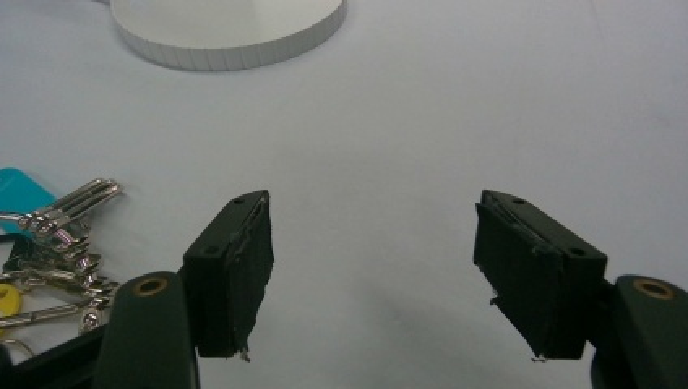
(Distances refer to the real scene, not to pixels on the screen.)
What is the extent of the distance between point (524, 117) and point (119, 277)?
21.7 cm

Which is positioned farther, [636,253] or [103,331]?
[636,253]

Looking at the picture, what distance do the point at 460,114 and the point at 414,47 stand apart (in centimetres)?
6.8

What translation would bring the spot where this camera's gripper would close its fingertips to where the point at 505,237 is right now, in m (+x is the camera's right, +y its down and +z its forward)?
(0.030, 0.004, -0.028)

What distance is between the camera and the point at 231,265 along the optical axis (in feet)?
0.23

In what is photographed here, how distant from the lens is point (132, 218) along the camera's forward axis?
0.519 ft

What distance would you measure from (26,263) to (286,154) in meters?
0.11

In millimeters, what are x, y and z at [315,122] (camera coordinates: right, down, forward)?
(-15, -40, 196)

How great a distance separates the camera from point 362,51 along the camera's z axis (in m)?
0.24

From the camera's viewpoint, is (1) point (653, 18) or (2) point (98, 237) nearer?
(2) point (98, 237)

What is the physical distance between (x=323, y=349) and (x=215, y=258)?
77mm

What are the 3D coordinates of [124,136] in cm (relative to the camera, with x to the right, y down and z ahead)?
(-11.7, -3.1, 18.8)

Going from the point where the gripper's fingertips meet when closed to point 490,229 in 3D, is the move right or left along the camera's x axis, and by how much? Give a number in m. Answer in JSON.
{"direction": "right", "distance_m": 0.029}

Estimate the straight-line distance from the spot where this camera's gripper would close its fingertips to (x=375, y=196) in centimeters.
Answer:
5.5

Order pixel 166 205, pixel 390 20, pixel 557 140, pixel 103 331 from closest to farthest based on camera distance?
pixel 103 331 → pixel 166 205 → pixel 557 140 → pixel 390 20

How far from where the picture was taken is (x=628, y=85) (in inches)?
8.63

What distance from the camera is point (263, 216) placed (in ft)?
0.29

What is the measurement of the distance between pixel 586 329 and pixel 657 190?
0.15m

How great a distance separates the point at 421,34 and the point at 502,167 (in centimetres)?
12.4

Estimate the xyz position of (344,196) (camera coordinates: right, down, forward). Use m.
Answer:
(0.001, 0.001, 0.167)

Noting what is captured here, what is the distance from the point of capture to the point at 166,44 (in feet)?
0.71

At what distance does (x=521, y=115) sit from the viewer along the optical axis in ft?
0.66

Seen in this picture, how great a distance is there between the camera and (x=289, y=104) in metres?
0.20

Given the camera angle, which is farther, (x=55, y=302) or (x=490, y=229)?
(x=55, y=302)

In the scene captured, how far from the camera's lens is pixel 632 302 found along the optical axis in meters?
0.06

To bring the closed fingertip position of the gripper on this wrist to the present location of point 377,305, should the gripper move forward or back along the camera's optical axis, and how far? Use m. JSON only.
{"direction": "forward", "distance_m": 0.025}

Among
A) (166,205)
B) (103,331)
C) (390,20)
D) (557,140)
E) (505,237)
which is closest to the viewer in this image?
(103,331)
